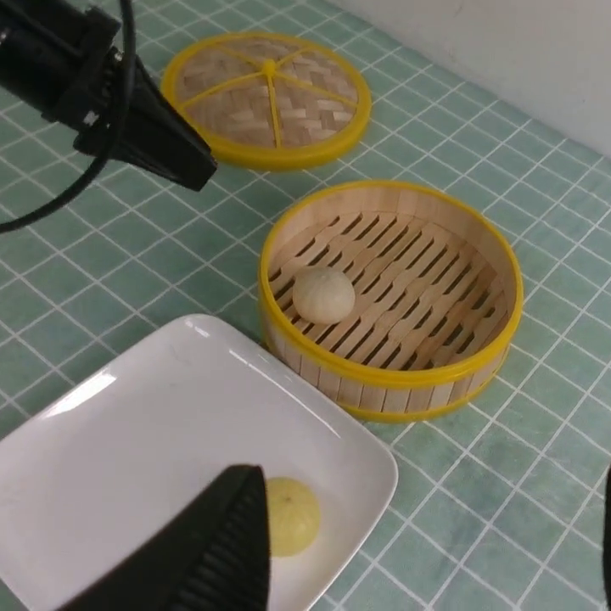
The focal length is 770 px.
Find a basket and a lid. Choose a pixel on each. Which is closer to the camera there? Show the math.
Basket: pixel (404, 361), depth: about 63.3 cm
Lid: pixel (268, 92), depth: about 82.6 cm
Compare the depths: 63.3 < 82.6
Answer: basket
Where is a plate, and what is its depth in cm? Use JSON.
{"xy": [196, 406], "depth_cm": 60.7}
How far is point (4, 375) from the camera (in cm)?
61.3
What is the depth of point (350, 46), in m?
0.952
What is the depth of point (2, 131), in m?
0.792
